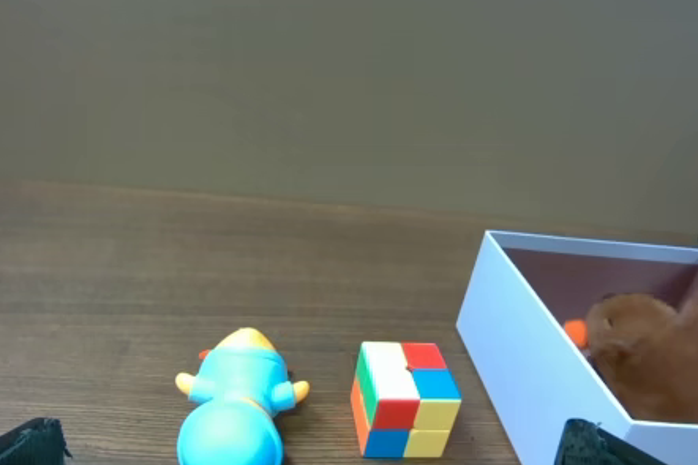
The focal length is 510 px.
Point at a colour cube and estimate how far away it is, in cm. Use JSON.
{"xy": [405, 394], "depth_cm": 28.1}
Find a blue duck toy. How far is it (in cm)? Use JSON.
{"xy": [229, 449], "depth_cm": 24.7}
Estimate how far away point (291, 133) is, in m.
0.59
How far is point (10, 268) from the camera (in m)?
0.43
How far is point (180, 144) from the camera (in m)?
0.59
